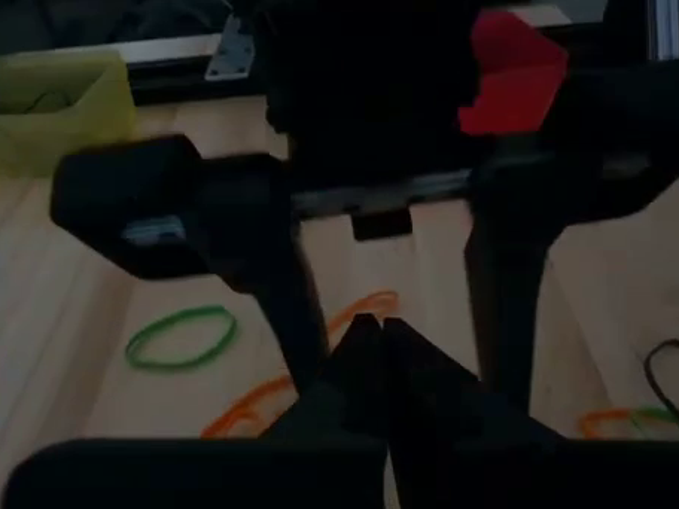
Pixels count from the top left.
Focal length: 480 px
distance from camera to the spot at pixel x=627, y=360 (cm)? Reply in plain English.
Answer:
Depth: 27 centimeters.
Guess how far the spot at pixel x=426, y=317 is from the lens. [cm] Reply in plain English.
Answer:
The spot at pixel x=426, y=317 sits about 31 centimeters away.
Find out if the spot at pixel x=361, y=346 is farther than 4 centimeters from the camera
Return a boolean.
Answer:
true
